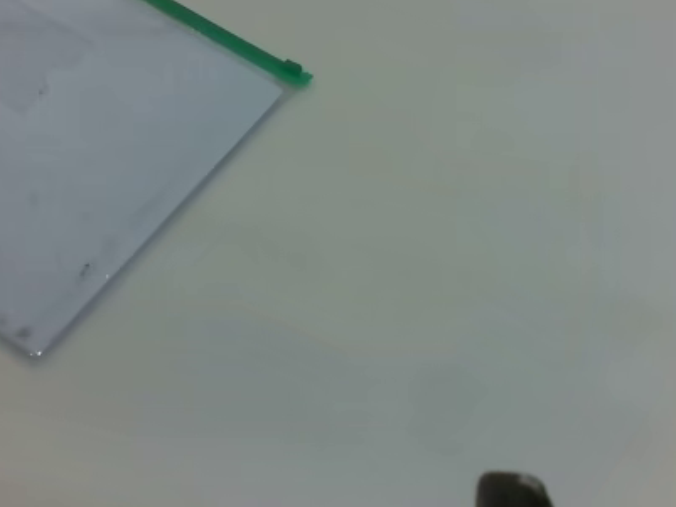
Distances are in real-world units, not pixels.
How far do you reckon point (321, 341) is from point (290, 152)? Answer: It's about 119 millimetres.
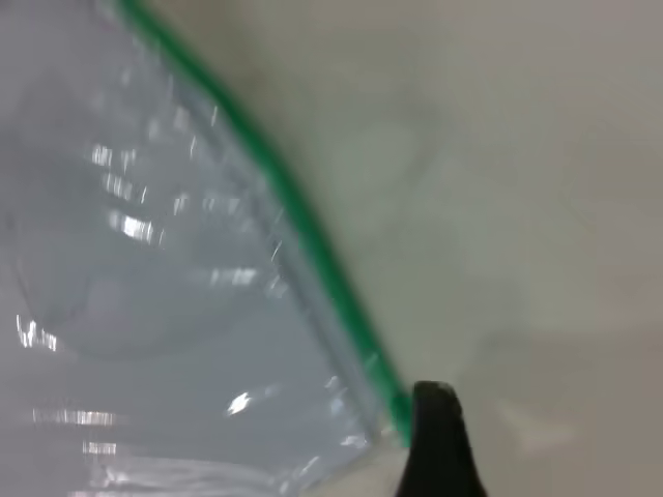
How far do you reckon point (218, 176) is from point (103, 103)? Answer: It's about 64 millimetres.
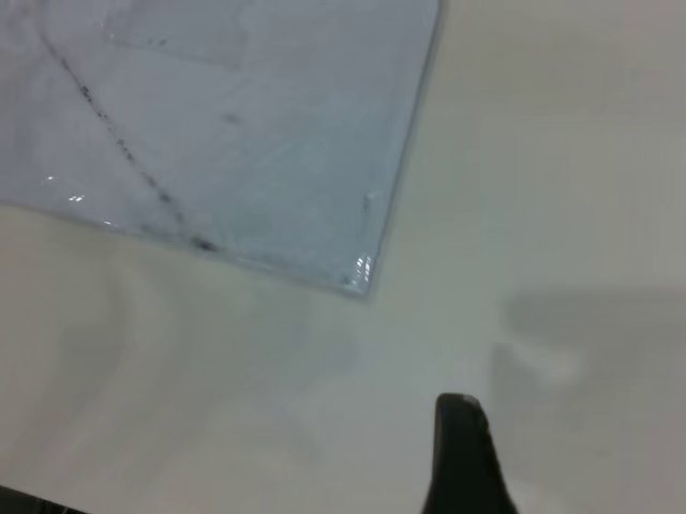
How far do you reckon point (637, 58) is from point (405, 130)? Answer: It's about 127 millimetres.
